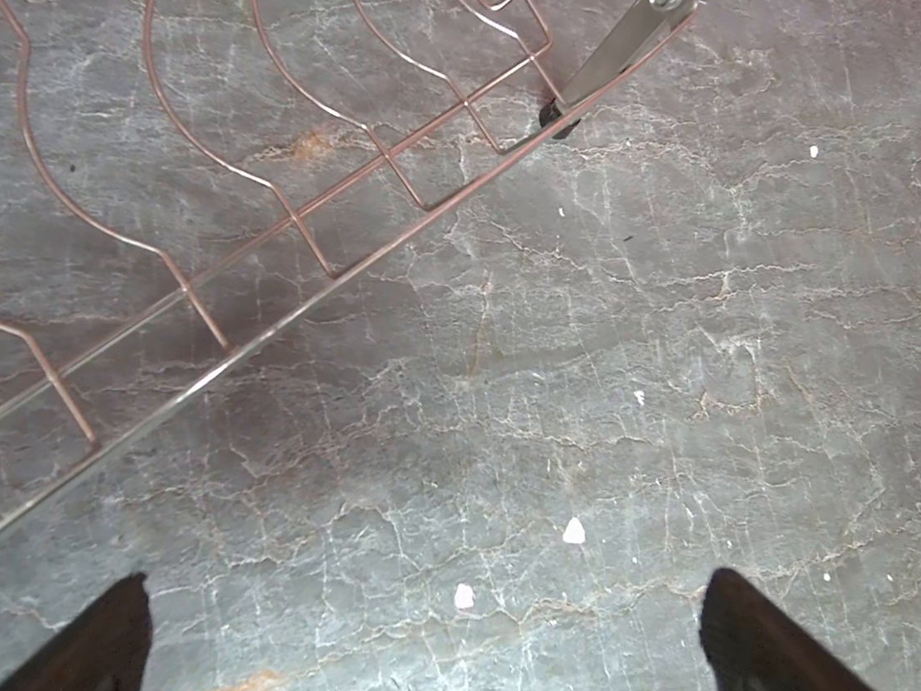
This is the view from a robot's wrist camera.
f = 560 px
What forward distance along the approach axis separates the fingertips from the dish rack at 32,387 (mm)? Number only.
75
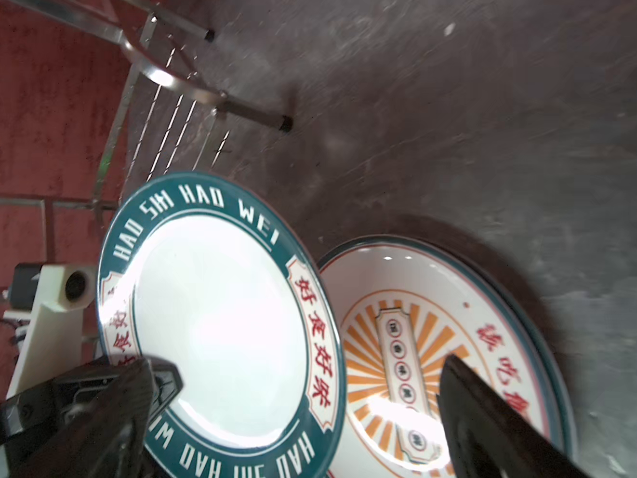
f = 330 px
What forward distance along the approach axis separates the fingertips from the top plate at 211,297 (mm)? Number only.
92
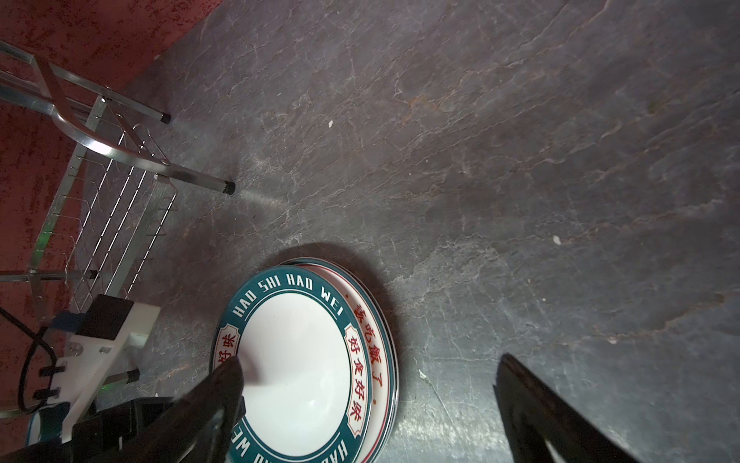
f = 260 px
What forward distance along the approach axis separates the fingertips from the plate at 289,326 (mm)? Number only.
118
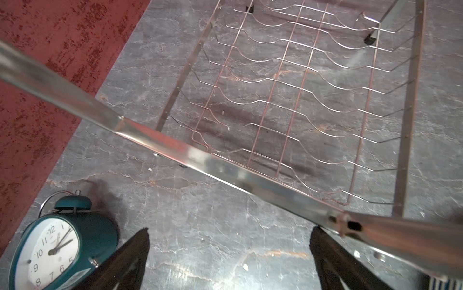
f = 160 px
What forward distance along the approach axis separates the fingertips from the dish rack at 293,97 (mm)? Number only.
214
